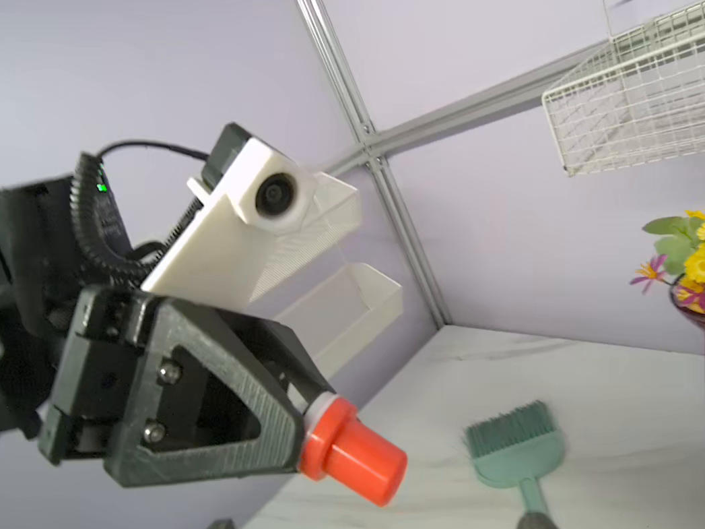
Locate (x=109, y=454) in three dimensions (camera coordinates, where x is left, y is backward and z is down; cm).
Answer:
(9.3, -17.8, 6.9)

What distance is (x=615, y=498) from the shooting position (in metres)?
0.47

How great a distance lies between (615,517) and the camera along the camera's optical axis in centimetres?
45.0

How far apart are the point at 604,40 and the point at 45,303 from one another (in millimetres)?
578

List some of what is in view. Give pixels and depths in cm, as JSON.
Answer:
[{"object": "stamp", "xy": [359, 457], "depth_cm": 13.9}, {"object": "green brush", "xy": [514, 441], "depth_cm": 59.1}]

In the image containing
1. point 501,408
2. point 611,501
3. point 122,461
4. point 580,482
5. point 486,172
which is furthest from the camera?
point 486,172

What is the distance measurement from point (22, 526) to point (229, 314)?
2.149 ft

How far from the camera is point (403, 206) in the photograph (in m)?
0.94

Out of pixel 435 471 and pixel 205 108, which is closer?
pixel 435 471

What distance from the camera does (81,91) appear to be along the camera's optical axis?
665 mm

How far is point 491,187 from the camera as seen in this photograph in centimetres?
74.1

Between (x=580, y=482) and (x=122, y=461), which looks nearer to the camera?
(x=122, y=461)

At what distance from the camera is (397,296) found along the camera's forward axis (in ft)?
2.50

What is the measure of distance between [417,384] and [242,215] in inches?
27.50

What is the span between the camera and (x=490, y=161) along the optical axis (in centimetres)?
71.7

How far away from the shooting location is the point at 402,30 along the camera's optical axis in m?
0.73

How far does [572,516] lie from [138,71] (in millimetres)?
799

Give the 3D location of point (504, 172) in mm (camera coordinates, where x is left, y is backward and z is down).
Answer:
(-241, -707, -134)
